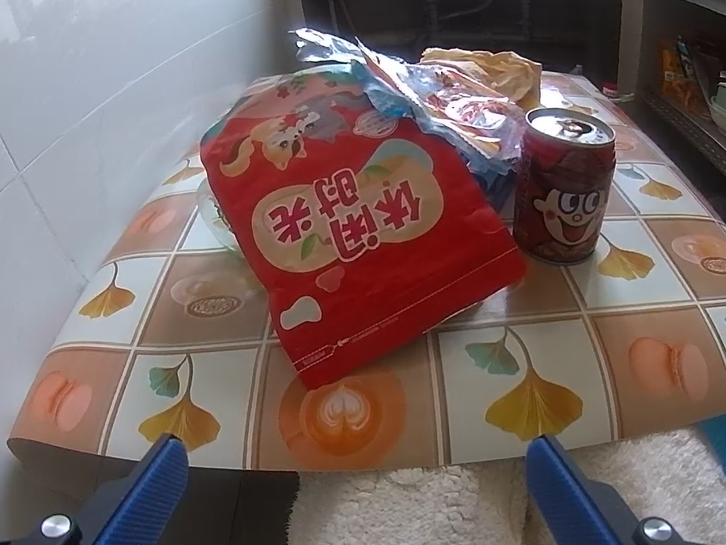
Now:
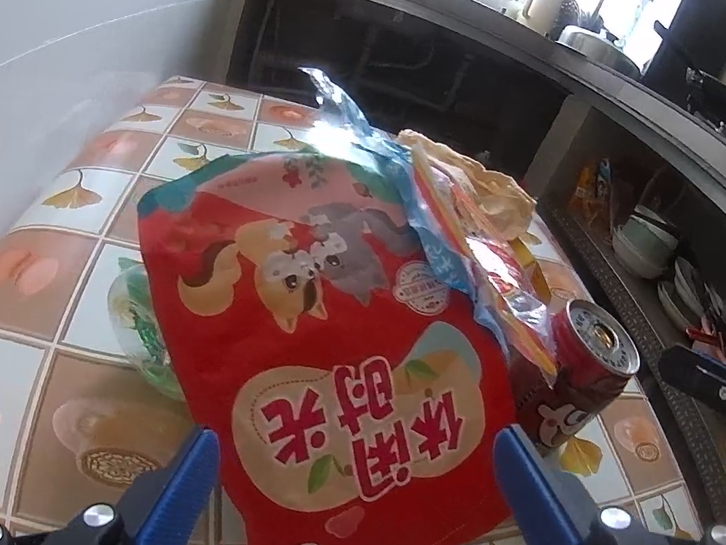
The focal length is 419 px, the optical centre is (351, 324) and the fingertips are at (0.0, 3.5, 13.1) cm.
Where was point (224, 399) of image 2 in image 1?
[246, 215]
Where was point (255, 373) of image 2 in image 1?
[263, 196]
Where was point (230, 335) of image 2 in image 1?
[249, 181]
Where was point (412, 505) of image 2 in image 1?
[388, 266]
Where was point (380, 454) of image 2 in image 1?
[351, 228]
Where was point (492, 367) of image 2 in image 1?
[443, 160]
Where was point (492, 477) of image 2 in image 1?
[463, 244]
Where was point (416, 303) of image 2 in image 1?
[370, 132]
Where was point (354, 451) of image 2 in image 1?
[332, 228]
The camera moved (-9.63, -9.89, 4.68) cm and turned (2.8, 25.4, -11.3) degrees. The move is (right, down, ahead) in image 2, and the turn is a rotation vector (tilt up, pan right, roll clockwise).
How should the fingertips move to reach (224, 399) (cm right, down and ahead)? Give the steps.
Match in image 1: (246, 215)
Lens distortion: small
With the camera's turn undone = (246, 215) rotated by (-2.8, -25.4, 11.3) degrees = (42, 170)
Parallax in y = 170 - 399 = -229 px
Pixels from centre = 170 - 324 = -154 px
Depth = (focal length * move down - pixels from centre * move ahead) / parallax = (419 * (-9.89) - (-154) * 4.68) / (-229) = (-4143.91 - (-720.72)) / (-229) = -3423.19 / (-229) = 14.9 cm
Right of the camera ~ -4.7 cm
Down from the camera ~ 2.8 cm
Offset = (right, down, depth) - fingertips = (-4.7, 2.8, 14.9) - (0.0, 3.5, 13.1) = (-4.7, -0.7, 1.8) cm
Is that point where the fingertips would close? no
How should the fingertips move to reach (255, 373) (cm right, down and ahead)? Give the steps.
Match in image 1: (263, 196)
Lens distortion: small
With the camera's turn undone = (263, 196) rotated by (-2.8, -25.4, 11.3) degrees = (71, 156)
Parallax in y = 156 - 373 = -217 px
Pixels from centre = 156 - 324 = -168 px
Depth = (focal length * move down - pixels from centre * move ahead) / parallax = (419 * (-9.89) - (-168) * 4.68) / (-217) = (-4143.91 - (-786.24)) / (-217) = -3357.67 / (-217) = 15.5 cm
Right of the camera = (x - centre x) * depth / focal length = (255 - 351) * 15.5 / 419 = -3.6 cm
Down from the camera = (y - centre y) * depth / focal length = (373 - 324) * 15.5 / 419 = 1.8 cm
Offset = (right, down, depth) - fingertips = (-3.6, 1.8, 15.5) - (0.0, 3.5, 13.1) = (-3.6, -1.7, 2.4) cm
Is that point where the fingertips would close? no
